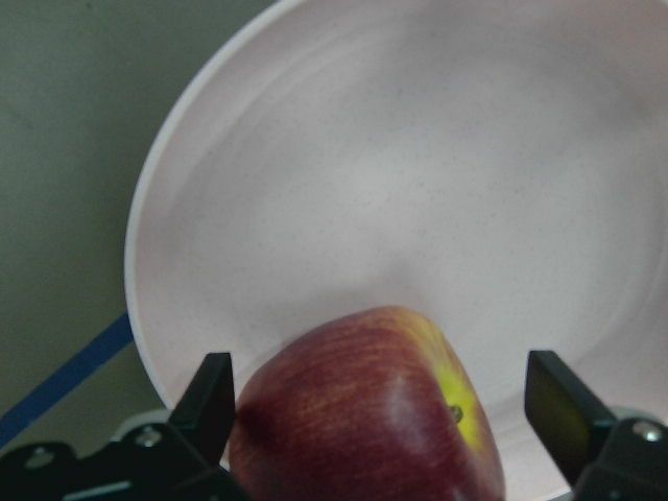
Straight-line distance, the surface at x=644, y=253 to the surface at x=286, y=323: 0.127 meters.
The surface at x=9, y=383 is at a depth of 0.186 meters.
The image puts the surface at x=468, y=244 at a depth of 0.169 meters.
Of the surface at x=565, y=355 and the surface at x=50, y=221, the one in front from the camera's view is the surface at x=50, y=221.
